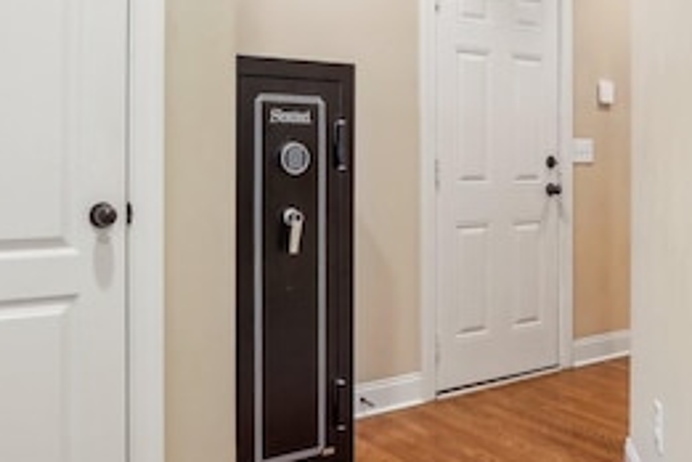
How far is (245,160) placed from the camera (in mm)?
2359

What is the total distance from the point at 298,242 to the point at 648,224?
43.4 inches

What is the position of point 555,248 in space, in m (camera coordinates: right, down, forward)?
(1.10, 0.08, 3.79)

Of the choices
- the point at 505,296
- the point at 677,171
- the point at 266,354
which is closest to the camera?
the point at 677,171

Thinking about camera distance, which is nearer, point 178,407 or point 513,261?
point 178,407

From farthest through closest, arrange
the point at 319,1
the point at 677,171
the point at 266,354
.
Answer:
the point at 319,1, the point at 266,354, the point at 677,171

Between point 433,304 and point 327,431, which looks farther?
point 433,304

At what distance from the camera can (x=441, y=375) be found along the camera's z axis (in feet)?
11.2

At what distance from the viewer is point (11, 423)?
185 centimetres

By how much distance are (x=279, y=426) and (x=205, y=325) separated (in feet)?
1.78

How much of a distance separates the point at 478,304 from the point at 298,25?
5.09 ft

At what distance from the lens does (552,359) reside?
3815 mm

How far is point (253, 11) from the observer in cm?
286

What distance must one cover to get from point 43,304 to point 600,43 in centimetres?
319

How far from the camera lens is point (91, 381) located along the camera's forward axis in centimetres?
193

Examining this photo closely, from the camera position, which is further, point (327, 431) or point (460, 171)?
point (460, 171)

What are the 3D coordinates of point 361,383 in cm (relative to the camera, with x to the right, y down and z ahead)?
(8, 65, 321)

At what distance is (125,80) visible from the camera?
1.93 meters

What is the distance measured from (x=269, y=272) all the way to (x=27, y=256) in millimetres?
776

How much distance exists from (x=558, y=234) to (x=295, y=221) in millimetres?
1868

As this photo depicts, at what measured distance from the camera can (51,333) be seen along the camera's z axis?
188cm

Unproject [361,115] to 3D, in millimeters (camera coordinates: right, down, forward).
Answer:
(77, -501, 3162)

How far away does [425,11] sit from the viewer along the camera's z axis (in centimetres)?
327
